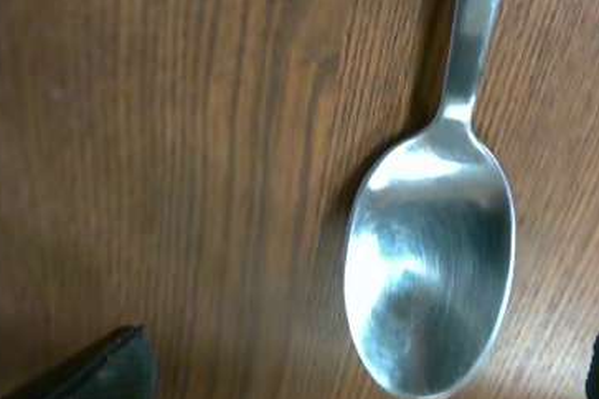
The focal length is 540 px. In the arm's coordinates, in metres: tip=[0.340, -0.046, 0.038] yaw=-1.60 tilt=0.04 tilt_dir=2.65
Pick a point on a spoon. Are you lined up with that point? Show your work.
Spoon: pixel (431, 220)
Going straight down, the gripper lands at: (370, 224)
Error right in the image ≈ 0.016 m
Error up in the image ≈ -0.001 m
Image right, in the arm's axes = (cos(yaw), sin(yaw)) = (cos(-1.60), sin(-1.60)) = (-0.029, -1.000)
Image up, in the arm's axes = (-sin(yaw), cos(yaw)) = (1.000, -0.029)
Move = error right * image right + error up * image up = 0.016 * (-0.029, -1.000) + (-0.001) * (1.000, -0.029) = (-0.001, -0.016) m
New position = tip + move = (0.340, -0.046) + (-0.001, -0.016) = (0.339, -0.062) m
Length of the move = sqrt((-0.001)^2 + (-0.016)^2) = 0.016 m
Lined up (within 0.02 m)? 0.016 < 0.02, so yes
